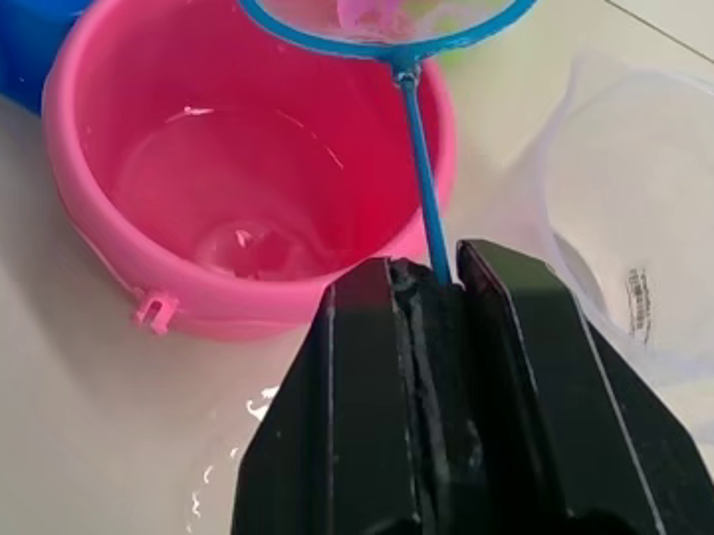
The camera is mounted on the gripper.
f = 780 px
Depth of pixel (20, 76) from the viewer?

Estimated at 11.0 in.

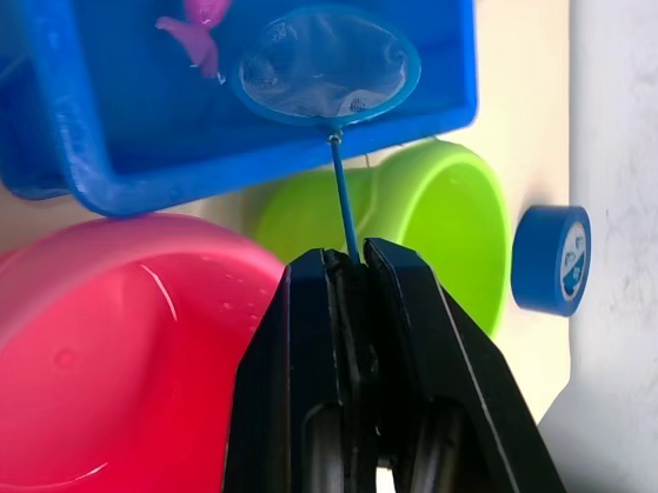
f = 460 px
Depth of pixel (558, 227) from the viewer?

Estimated at 19.4 in.

